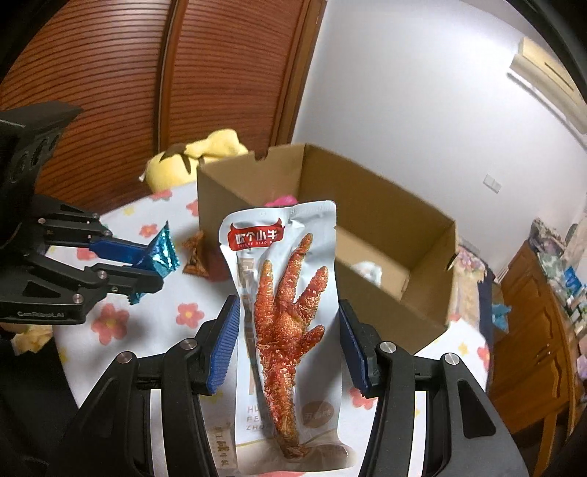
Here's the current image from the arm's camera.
How far do you reckon the surface at <414, 104> is from the surface at <450, 228>? Answer in a sentence.
The distance of the surface at <414, 104> from the surface at <450, 228> is about 1787 millimeters.

Please report the distance between the lens and the surface at <437, 223>. Answer in a sentence.
Along the camera's viewing axis, the surface at <437, 223> is 306 millimeters out.

Compute the norm of the vector from the surface at <415, 318> to the surface at <468, 250>. Answer in a sentence.
The vector from the surface at <415, 318> to the surface at <468, 250> has a length of 2160 millimeters.

Now determine: the surface at <415, 318> or the surface at <414, 104>, which is farther from the camera? Answer in a sentence.
Between the surface at <414, 104> and the surface at <415, 318>, the one that lies farther from the camera is the surface at <414, 104>.

Give me the depth of the surface at <450, 228>. Answer in a sentence.
From the lens, the surface at <450, 228> is about 290 millimeters away.

Estimate the distance that separates the surface at <115, 189> and the surface at <437, 223>. Answer in a sentence.
Measured in 3D, the distance from the surface at <115, 189> to the surface at <437, 223> is 1030 millimeters.

Depth of the surface at <318, 217> from the viewer? Tell me briefly.
The depth of the surface at <318, 217> is 131 millimeters.

